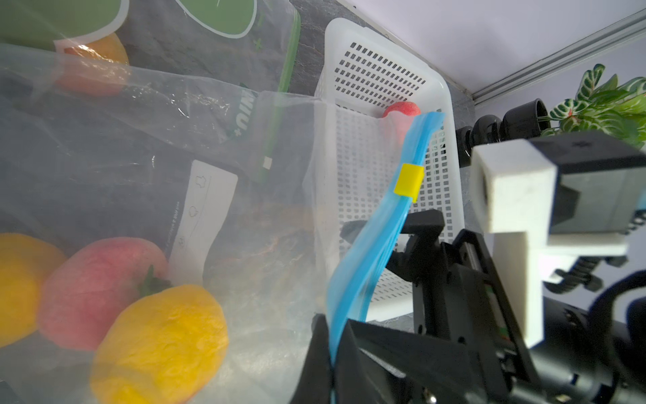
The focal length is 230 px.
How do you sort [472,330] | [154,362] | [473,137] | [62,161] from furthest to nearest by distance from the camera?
[473,137], [62,161], [154,362], [472,330]

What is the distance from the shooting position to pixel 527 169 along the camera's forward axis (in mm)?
72

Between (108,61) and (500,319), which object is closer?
(500,319)

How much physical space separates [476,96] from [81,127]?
0.885m

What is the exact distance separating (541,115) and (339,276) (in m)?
0.571

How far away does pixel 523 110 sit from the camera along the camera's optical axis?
44.2 centimetres

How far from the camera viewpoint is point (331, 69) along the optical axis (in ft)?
0.898

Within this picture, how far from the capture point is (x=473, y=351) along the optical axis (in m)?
0.090

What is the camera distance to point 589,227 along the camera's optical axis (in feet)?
0.252

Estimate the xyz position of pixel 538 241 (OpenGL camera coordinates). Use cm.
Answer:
(7.7, -1.4, -8.2)

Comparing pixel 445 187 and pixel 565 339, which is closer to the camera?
pixel 565 339

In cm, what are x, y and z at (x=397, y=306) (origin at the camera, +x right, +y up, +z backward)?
(8.5, -12.0, -27.0)

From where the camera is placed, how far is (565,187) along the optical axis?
7.1cm

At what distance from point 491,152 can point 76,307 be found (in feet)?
0.921

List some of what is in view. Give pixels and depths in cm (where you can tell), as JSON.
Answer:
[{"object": "blue zipper strip", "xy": [378, 245]}, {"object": "pink fruit", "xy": [98, 290], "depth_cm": 18.0}, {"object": "clear bag", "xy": [273, 245]}]

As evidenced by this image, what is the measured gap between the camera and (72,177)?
21.3 centimetres

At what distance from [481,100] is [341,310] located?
2.737 ft

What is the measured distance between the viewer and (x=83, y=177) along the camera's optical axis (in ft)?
0.711
